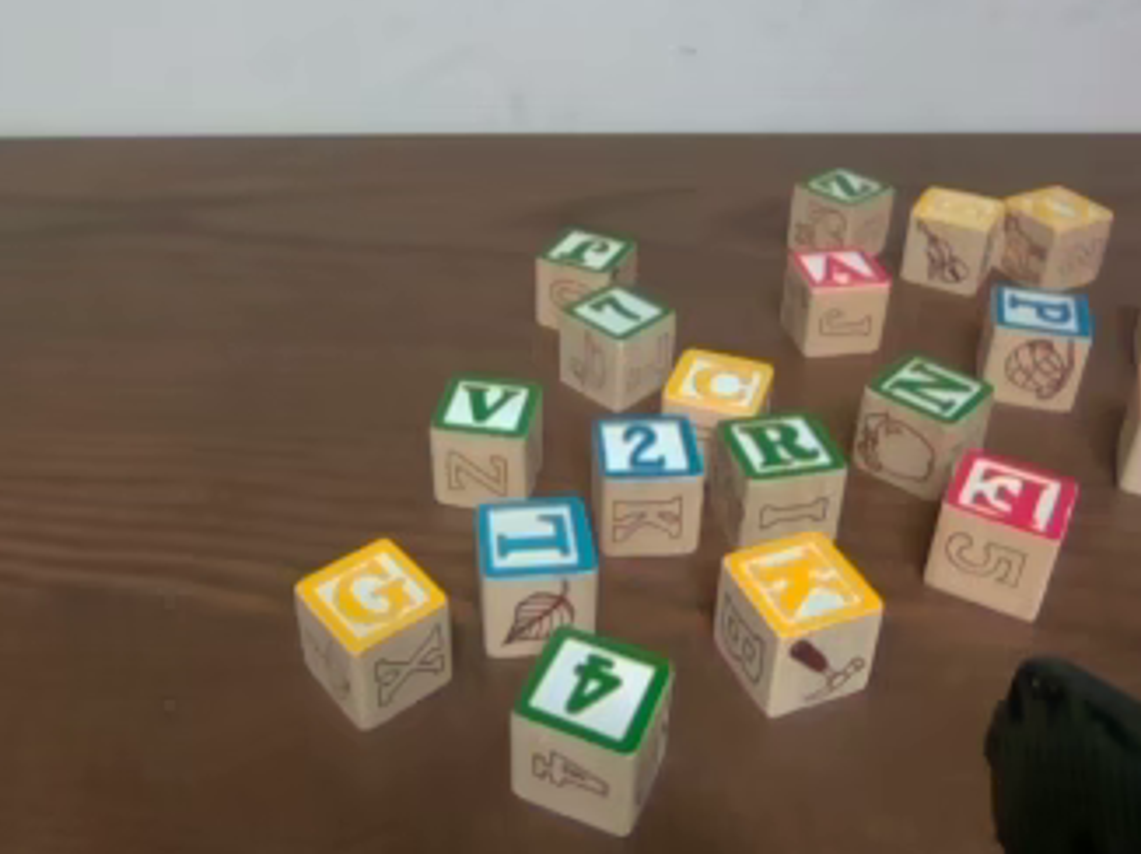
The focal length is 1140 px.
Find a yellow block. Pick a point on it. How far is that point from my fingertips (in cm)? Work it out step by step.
Where the fingertips would meet: pixel (413, 725), depth ≈ 9.5 cm
Yellow block: pixel (372, 621), depth ≈ 28.3 cm
Forward = object depth − fingertip depth = 28.3 − 9.5 = 18.8 cm
Right of the fingertips ≈ -1.2 cm
Down from the fingertips ≈ 4.0 cm
Total distance = √(forward² + right² + down²) = √(18.8² + (-1.2)² + 4.0²) = 19.3 cm
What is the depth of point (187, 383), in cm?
43.2
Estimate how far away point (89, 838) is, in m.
0.270
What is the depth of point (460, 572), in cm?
33.7
